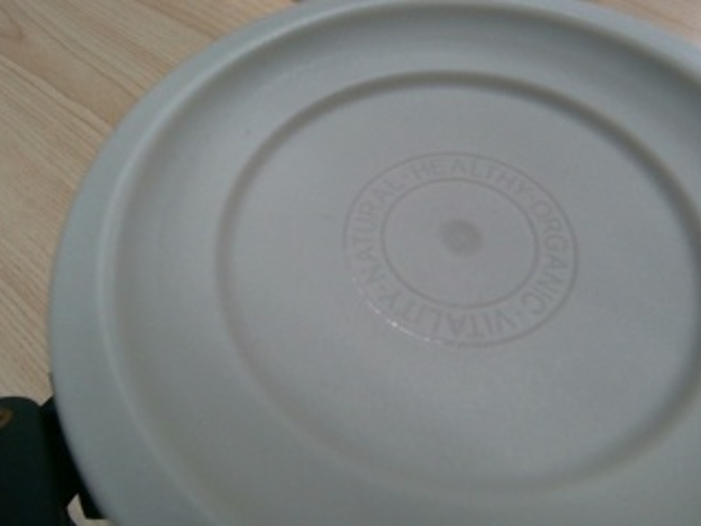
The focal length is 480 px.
how far away is pixel (605,248) from the camera in this shot
Give it in mm. No need to be exact. 102
Say which is nearer to the lens: pixel (520,158) or pixel (42,336). pixel (520,158)
Which is closer to the camera if you compare pixel (215,211) and pixel (605,73)? pixel (215,211)
Estimate the distance between the camera and pixel (529,399). Give it in mm. No need to be exact. 83
